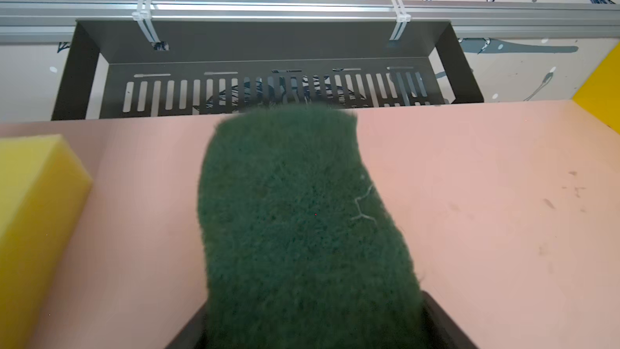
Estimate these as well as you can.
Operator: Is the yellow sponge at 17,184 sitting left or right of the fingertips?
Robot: left
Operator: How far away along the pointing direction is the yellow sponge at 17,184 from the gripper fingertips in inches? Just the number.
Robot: 0.8
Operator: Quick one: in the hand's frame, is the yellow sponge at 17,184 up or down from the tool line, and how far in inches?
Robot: up: 1.3
